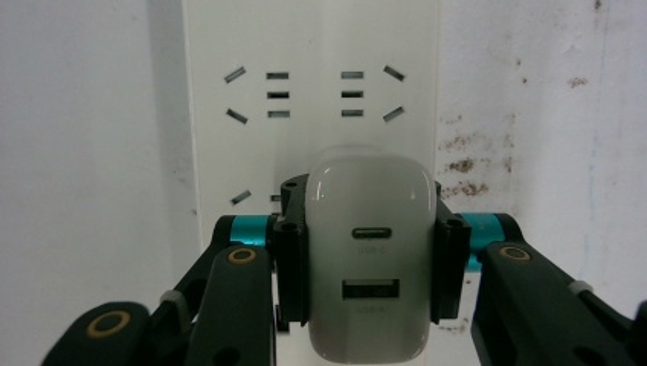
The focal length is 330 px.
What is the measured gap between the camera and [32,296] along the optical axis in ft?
0.493

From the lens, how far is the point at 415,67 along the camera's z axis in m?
0.111

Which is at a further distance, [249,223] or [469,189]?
[469,189]

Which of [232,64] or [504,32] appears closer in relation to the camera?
[232,64]

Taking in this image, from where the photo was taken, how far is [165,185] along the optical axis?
0.144 m

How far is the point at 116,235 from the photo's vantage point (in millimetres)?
147

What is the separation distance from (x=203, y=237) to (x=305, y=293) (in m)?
0.054

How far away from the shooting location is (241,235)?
0.275ft

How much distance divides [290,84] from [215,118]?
2.8 cm

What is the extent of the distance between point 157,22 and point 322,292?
125 mm

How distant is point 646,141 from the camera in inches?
5.75

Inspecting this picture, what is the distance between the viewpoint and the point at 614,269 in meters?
0.155

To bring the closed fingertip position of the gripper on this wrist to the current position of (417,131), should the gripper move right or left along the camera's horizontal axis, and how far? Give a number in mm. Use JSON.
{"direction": "right", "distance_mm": 24}

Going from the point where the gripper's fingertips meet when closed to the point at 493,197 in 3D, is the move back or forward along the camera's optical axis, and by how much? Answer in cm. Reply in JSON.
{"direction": "forward", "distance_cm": 3.6}

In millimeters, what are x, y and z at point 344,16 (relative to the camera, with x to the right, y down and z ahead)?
(7, -54, 108)

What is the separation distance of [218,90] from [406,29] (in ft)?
0.215

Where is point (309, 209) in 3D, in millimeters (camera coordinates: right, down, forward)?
(-3, 7, 81)

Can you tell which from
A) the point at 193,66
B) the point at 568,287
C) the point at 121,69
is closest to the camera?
the point at 568,287

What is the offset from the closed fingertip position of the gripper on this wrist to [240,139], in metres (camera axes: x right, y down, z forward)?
(-0.037, -0.021, 0.001)

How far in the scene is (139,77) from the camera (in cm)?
13.6

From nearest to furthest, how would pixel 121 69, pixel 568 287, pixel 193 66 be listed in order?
pixel 568 287
pixel 193 66
pixel 121 69

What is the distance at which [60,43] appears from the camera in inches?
5.27

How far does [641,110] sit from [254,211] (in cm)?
17.0

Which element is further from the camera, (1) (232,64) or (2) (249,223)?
(1) (232,64)

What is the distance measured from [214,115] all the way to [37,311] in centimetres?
13.1

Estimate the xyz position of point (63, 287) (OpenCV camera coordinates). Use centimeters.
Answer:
(-11.8, 4.8, 15.0)

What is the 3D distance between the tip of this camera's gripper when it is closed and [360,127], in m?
0.026
